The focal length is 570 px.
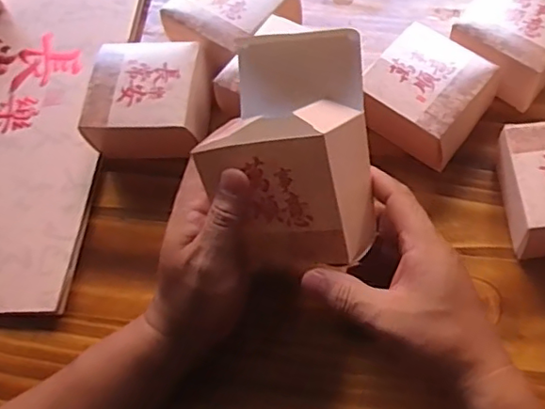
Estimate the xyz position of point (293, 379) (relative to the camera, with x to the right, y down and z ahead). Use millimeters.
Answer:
(17, 124, 411)

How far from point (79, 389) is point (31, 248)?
16.0cm

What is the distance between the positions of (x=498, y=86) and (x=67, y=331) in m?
0.392

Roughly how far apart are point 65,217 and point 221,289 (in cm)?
19.5

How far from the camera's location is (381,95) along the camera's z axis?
433mm

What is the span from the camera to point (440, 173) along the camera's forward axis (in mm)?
451

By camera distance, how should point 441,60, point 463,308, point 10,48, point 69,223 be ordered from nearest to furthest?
1. point 463,308
2. point 441,60
3. point 69,223
4. point 10,48

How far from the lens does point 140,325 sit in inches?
14.89

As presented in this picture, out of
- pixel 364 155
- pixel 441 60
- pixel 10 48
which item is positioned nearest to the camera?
pixel 364 155

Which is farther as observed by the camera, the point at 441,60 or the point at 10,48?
the point at 10,48

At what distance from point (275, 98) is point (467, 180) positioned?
0.181 metres

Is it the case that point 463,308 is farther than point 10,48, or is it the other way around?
point 10,48

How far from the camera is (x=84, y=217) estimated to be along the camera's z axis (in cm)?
49.4

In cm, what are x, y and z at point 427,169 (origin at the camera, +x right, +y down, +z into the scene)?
(12.9, -2.9, 45.4)

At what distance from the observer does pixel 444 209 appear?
1.428ft

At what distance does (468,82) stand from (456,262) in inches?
6.68

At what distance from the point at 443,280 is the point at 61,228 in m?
0.313

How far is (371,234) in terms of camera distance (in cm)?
37.7

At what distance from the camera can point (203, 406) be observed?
16.10 inches

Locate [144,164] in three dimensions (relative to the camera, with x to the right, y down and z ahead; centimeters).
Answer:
(-11.0, -3.7, 53.6)

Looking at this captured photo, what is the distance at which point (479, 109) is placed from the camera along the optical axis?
0.447m

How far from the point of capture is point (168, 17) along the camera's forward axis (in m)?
0.517

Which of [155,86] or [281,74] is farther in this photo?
[155,86]
